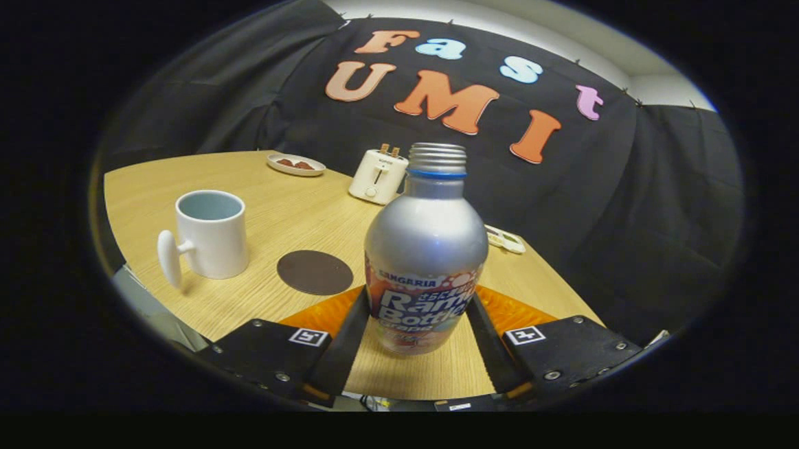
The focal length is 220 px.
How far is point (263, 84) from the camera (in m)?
0.75
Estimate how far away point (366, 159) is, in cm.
59.2
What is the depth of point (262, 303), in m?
0.16
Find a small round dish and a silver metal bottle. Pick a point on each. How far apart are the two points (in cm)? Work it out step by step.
Small round dish: at (309, 171), depth ≈ 62.9 cm
Silver metal bottle: at (424, 237), depth ≈ 9.7 cm
Gap across the image ≈ 35.1 cm
Depth gap = 62.9 - 9.7 = 53.2 cm
Total distance = √(gap across the image² + depth gap²) = √(35.1² + 53.2²) = 63.7 cm
